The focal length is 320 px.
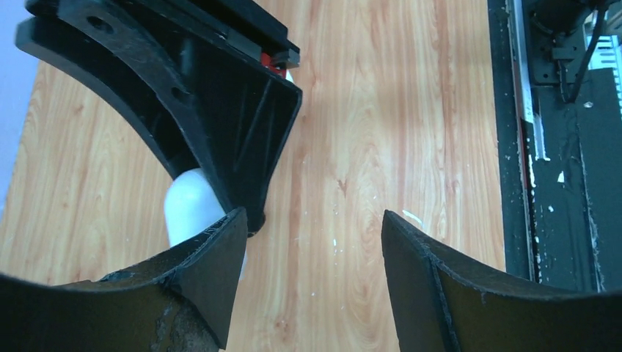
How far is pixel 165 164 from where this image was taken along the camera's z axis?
16.1cm

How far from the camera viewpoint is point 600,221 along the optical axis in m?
0.384

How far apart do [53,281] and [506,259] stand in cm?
60.5

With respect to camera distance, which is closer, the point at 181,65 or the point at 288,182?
the point at 181,65

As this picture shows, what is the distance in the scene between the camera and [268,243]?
1.380 feet

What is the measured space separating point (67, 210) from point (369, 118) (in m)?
0.454

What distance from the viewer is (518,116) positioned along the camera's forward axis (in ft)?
1.397

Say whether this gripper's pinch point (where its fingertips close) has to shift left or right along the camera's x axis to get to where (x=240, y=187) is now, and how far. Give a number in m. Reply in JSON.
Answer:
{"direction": "left", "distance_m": 0.036}

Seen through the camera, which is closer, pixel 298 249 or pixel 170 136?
pixel 170 136

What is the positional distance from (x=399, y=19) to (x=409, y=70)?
0.277 ft

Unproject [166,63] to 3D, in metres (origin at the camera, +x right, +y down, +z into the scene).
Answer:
(-0.052, -0.040, 0.109)

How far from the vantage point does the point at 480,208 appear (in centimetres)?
40.4

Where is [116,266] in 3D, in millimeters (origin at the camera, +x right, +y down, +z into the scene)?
(-275, 121, 433)

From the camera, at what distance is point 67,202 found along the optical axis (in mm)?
458

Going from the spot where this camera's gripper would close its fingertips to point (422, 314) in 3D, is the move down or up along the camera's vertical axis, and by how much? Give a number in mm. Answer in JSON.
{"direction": "down", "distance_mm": 22}

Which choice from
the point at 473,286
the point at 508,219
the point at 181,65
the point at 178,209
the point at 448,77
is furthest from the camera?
the point at 448,77

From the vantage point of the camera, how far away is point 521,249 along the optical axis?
0.393 meters

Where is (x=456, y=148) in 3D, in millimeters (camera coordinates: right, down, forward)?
(187, -41, 422)

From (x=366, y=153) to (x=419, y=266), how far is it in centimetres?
34.6

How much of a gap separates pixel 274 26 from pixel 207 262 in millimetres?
111

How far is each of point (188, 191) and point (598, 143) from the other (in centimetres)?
49.6

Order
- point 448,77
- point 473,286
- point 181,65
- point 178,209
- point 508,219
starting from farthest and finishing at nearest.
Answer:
point 448,77 > point 508,219 > point 178,209 > point 181,65 > point 473,286

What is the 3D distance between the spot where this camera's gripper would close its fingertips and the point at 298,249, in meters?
0.277

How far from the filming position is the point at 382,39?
464 mm

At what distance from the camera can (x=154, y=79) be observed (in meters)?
0.117

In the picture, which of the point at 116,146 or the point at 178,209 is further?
the point at 116,146

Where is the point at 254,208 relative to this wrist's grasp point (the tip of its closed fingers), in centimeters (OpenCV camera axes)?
(-3.1, -0.2, 1.7)
